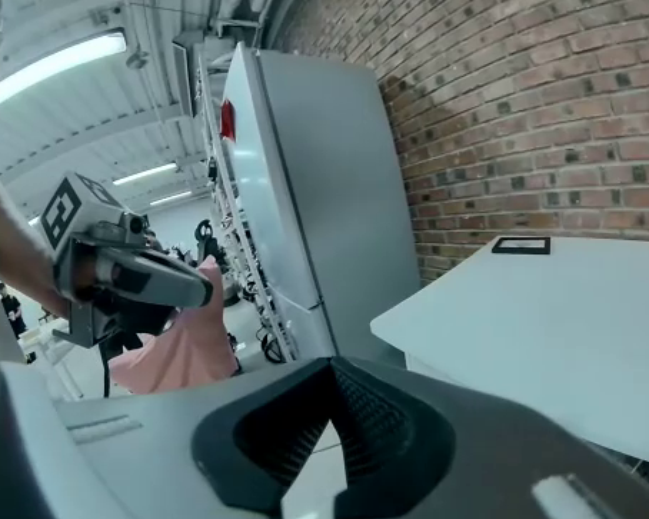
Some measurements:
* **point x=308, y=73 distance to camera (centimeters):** 57.8
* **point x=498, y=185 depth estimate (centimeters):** 55.7
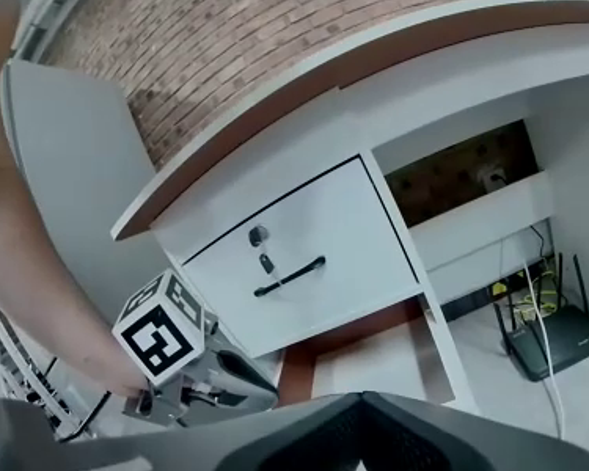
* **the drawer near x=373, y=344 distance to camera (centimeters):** 44.1
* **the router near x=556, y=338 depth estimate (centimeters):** 33.2
